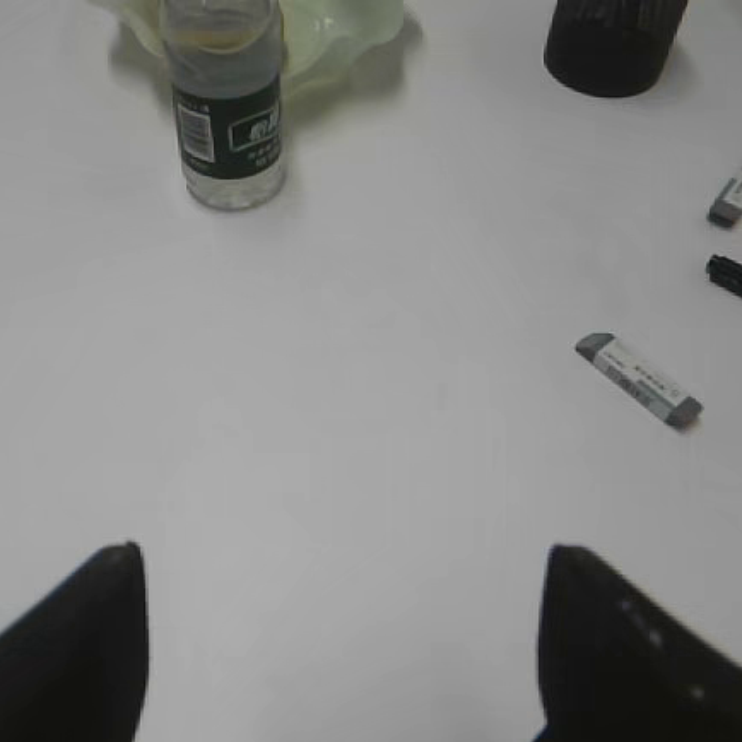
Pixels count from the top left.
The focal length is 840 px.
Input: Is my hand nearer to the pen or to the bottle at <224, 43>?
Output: bottle
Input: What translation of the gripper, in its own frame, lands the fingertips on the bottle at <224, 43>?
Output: 5.2 cm to the left; 8.1 cm up; 33.7 cm forward
